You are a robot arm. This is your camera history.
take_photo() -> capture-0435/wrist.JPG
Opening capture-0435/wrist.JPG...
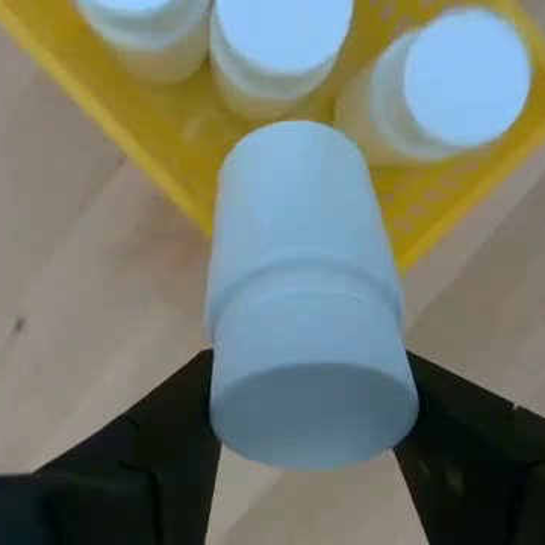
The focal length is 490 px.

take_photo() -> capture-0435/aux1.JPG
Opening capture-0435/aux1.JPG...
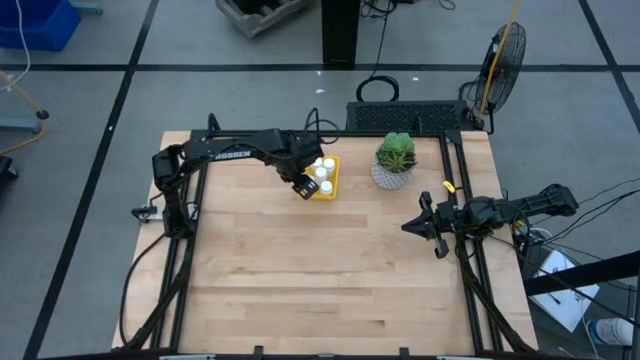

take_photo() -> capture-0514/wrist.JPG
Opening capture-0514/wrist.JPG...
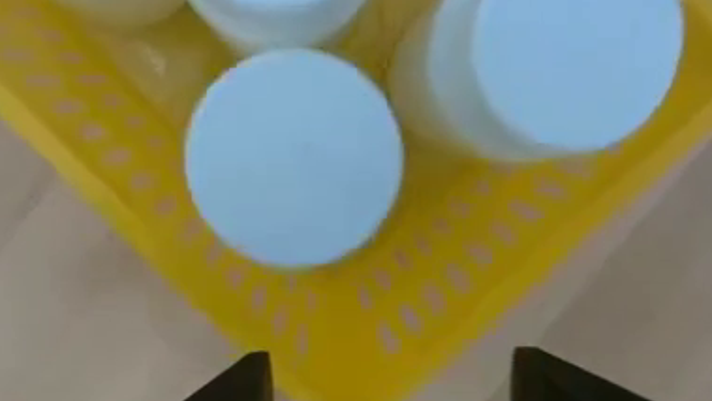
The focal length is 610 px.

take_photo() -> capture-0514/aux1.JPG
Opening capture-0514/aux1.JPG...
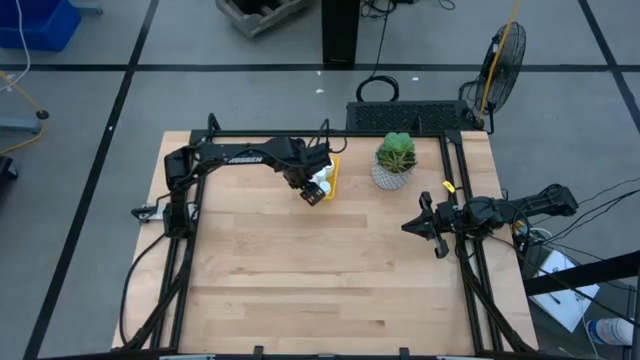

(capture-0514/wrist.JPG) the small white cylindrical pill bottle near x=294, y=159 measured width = 38 mm
